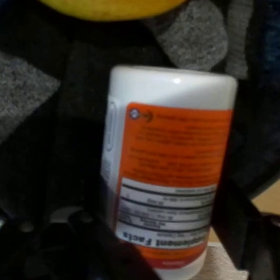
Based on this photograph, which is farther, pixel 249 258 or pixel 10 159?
pixel 10 159

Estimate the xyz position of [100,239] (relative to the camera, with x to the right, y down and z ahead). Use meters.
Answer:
(-0.011, 0.028, 0.106)

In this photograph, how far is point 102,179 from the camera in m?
0.16

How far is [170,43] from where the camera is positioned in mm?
179

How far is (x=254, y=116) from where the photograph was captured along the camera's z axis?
201mm

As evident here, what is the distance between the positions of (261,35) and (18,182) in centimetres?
13.4

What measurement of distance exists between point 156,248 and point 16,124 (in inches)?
3.43

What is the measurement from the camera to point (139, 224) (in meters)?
0.15

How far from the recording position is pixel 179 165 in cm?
14.5

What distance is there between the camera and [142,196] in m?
0.15

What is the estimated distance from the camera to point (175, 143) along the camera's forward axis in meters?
0.14

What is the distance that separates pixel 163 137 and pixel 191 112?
0.01 meters

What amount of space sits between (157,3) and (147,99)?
1.28 inches

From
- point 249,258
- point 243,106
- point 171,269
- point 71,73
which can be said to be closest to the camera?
point 249,258

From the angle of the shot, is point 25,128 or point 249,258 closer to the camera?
point 249,258

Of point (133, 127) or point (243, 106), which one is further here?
point (243, 106)

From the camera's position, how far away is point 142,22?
17.6 centimetres

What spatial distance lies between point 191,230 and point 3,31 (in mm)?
117

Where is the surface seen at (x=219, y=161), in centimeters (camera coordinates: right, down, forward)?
(3.1, 0.9, 15.7)

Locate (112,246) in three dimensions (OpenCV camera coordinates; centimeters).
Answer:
(-0.8, 2.8, 10.1)

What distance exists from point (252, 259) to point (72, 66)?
111 millimetres

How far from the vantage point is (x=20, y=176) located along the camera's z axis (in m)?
0.18

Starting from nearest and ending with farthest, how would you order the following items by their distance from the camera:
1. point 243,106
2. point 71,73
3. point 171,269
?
point 171,269 → point 71,73 → point 243,106
